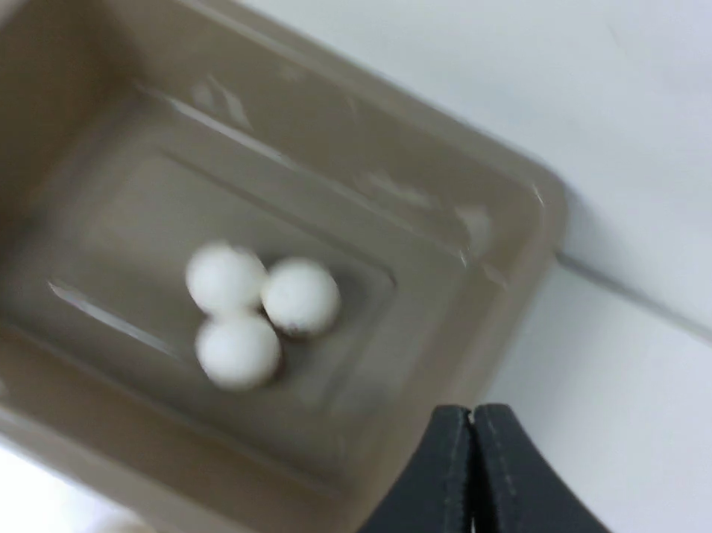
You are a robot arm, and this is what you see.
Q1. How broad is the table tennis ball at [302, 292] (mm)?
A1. 40 mm

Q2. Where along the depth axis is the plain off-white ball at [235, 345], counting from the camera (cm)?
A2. 33.3 cm

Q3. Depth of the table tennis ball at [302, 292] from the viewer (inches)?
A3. 13.6 in

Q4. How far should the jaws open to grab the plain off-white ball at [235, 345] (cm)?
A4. 4.0 cm

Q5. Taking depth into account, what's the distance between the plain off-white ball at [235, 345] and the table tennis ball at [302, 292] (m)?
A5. 0.041 m

